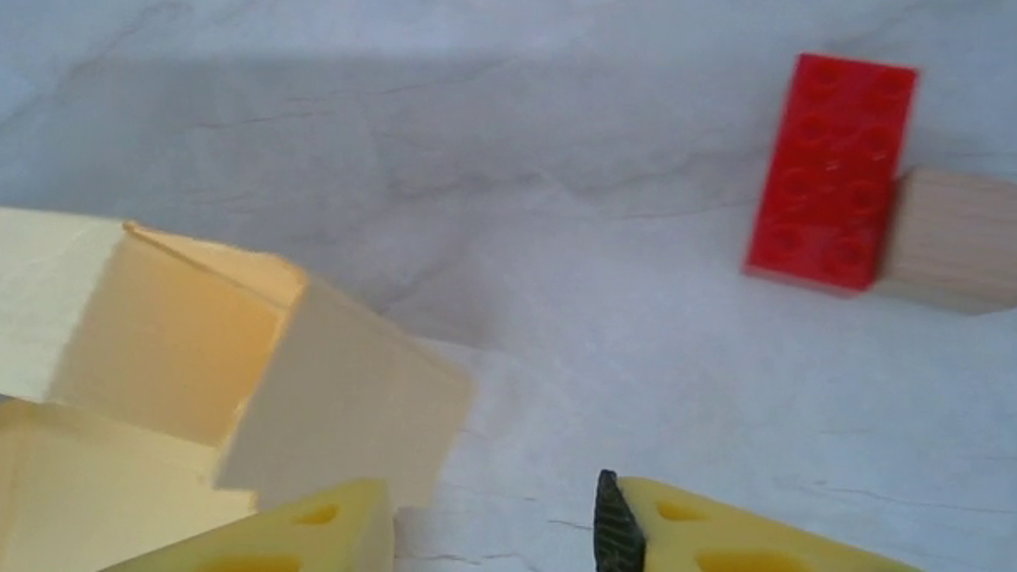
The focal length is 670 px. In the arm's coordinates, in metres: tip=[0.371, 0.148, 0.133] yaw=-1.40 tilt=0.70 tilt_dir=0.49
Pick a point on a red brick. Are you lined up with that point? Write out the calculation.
Red brick: at (831, 169)
Spot straight below the gripper: (595, 449)
Gap right in the picture ≈ 0.071 m
Gap up in the picture ≈ 0.076 m
Picture right, in the arm's axes = (cos(yaw), sin(yaw)) = (cos(-1.40), sin(-1.40)) = (0.170, -0.985)
Picture up, in the arm's axes = (-sin(yaw), cos(yaw)) = (0.985, 0.170)
Move = gap right × picture right + gap up × picture up = 0.071 × (0.170, -0.985) + 0.076 × (0.985, 0.170) = (0.087, -0.057) m
New position = tip + move = (0.371, 0.148) + (0.087, -0.057) = (0.458, 0.091) m
Distance to move = √(0.087² + (-0.057)²) = 0.104 m
Lined up (within 0.02 m)? 0.104 ≥ 0.02, so no
